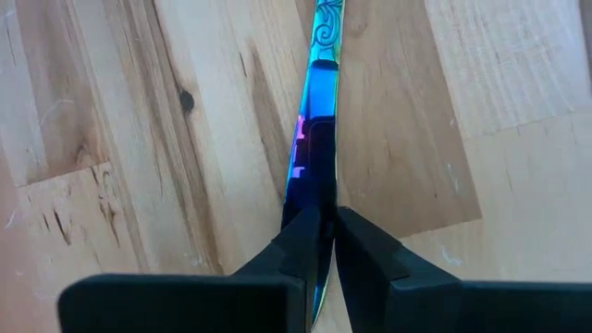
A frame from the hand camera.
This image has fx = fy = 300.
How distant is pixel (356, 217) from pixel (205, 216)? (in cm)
roughly 5.3 centimetres

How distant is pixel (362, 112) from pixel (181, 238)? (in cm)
roughly 7.8 centimetres

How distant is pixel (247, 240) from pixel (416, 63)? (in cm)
roughly 8.3 centimetres

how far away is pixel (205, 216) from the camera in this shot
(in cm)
Pixel (205, 216) sits about 10.7 centimetres away.

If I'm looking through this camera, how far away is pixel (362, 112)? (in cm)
I'd say 10.0 centimetres.

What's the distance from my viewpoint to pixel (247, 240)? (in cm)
The depth is 10.6 centimetres.

